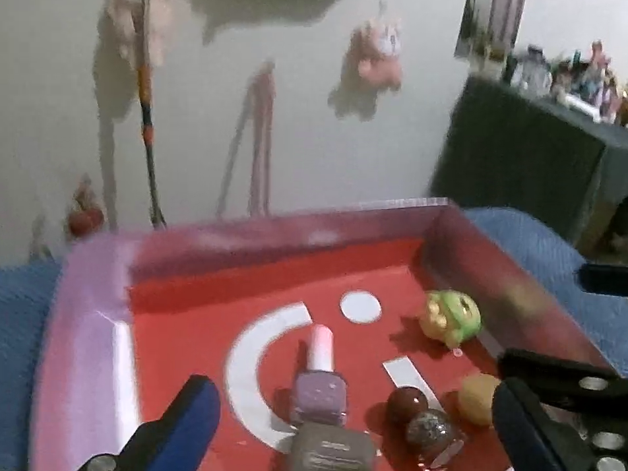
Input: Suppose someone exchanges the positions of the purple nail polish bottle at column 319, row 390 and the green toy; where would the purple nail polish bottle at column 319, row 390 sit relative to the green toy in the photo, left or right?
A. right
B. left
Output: A.
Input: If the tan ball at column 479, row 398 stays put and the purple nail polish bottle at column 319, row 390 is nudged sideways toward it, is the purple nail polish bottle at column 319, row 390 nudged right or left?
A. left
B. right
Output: B.
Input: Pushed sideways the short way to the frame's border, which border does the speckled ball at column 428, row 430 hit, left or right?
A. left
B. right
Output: B.
